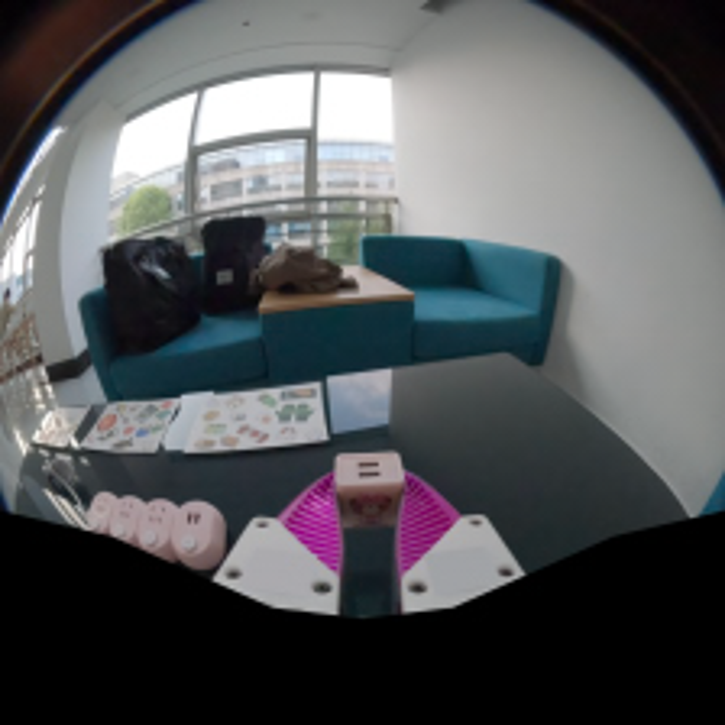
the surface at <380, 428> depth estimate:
38 cm
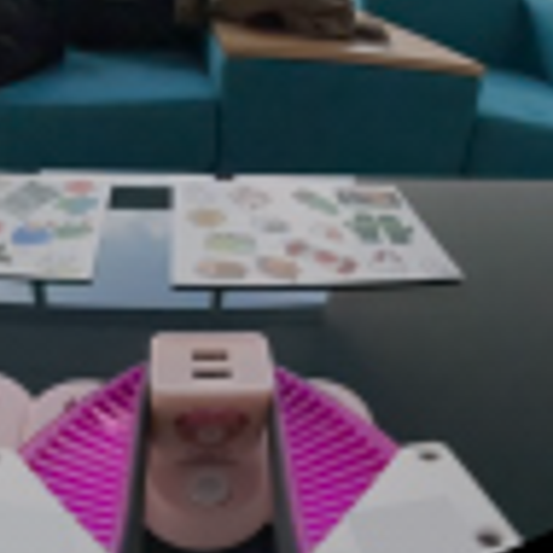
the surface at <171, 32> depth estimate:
101 cm
